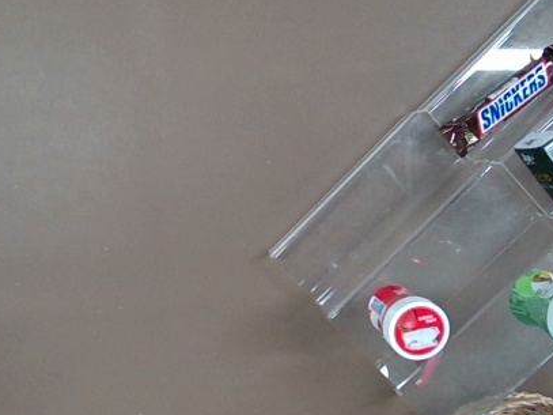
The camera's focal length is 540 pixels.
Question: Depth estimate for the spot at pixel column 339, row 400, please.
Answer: 24.9 in

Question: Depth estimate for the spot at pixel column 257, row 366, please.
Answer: 24.6 in

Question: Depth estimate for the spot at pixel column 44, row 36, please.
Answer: 23.3 in

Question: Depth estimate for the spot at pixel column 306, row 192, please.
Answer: 24.3 in

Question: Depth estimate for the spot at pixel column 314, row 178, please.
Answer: 24.3 in

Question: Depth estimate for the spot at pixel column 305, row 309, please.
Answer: 24.6 in

